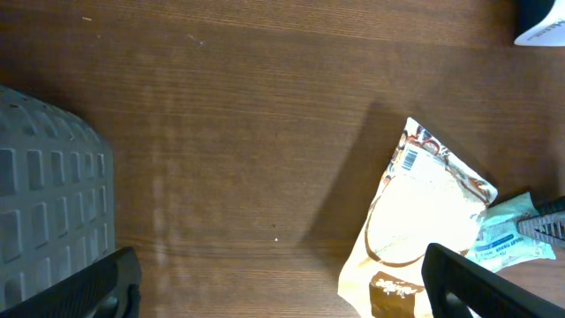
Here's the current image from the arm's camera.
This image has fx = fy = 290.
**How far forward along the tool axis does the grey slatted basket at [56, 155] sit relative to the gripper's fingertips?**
12.8 cm.

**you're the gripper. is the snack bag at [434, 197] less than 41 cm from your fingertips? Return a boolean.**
True

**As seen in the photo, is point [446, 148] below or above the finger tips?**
Above.

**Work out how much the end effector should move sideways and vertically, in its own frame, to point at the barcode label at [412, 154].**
14.4 cm to the right, 6.3 cm down.

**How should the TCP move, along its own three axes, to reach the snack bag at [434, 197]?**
16.8 cm to the right, 10.4 cm down, 19.5 cm forward.

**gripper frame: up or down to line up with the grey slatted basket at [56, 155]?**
Down.

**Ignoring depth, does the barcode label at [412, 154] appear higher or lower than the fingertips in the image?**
Higher.

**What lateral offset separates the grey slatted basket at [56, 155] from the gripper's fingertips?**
17.6 cm to the left.

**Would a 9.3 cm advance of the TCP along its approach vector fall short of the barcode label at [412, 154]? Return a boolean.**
True

